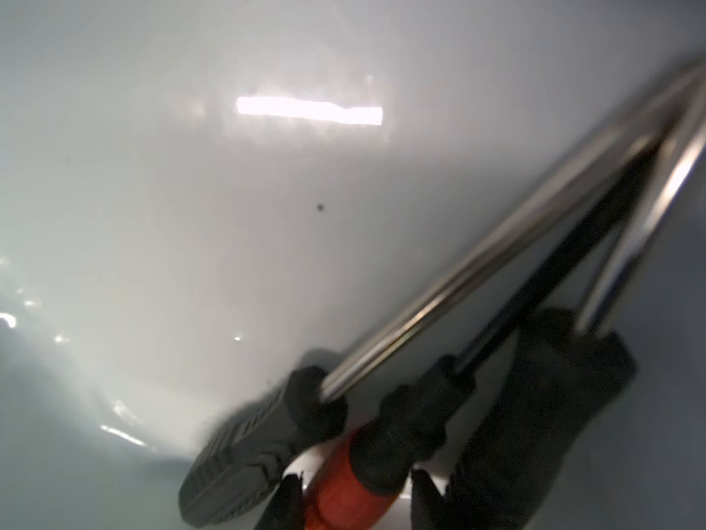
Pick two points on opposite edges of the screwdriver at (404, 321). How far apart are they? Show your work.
Real size ~ 13.9 cm
Opposite edges: (181, 515), (701, 65)
Apparent size = sqrt((701 - 181)**2 + (515 - 65)**2) = 688 px
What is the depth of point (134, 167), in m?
0.066
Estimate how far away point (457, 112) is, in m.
0.055
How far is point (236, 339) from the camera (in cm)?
8.7
